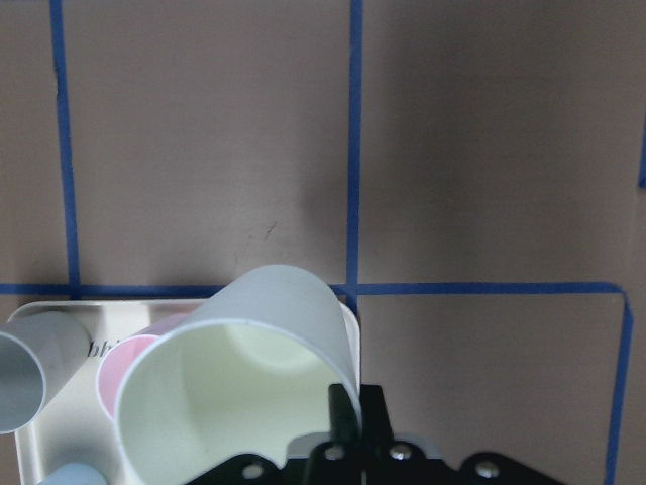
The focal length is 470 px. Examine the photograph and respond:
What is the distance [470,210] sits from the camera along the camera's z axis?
0.392 metres

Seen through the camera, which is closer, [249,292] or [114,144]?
[249,292]

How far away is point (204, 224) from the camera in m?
0.396

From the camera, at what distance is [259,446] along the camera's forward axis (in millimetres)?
194

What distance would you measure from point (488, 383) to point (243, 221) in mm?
257

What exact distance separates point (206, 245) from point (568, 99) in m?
0.320

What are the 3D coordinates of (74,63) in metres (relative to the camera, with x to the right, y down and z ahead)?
(-0.202, -0.146, 0.375)

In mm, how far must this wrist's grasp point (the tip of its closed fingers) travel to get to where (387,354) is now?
259

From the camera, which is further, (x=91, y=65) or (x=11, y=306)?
(x=11, y=306)

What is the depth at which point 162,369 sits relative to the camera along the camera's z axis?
0.174 m

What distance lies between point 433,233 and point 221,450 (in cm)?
26.3

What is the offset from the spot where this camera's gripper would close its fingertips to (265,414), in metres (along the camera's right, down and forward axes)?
(-0.039, 0.017, 0.045)

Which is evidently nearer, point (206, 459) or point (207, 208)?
point (206, 459)

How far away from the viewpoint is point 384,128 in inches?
15.01

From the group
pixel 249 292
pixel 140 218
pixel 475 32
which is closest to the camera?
pixel 249 292

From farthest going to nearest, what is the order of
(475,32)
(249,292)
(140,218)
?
(140,218) > (475,32) > (249,292)

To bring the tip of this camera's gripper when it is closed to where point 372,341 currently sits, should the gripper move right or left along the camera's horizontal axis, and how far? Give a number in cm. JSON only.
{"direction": "right", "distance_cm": 2.9}

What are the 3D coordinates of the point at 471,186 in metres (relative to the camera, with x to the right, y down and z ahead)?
(0.121, -0.048, 0.388)

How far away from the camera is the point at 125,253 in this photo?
0.400 meters

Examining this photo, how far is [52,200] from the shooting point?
393 mm

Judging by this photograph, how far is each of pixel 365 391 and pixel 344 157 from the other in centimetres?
26.3

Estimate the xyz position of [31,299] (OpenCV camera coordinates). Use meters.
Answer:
(-0.256, 0.048, 0.406)

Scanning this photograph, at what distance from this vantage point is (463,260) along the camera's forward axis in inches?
15.69

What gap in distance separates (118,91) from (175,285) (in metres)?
0.165

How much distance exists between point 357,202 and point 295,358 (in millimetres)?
195

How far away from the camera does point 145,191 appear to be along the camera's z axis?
0.391 metres

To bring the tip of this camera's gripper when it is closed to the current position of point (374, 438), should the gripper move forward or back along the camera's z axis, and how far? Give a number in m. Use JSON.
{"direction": "back", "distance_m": 0.037}
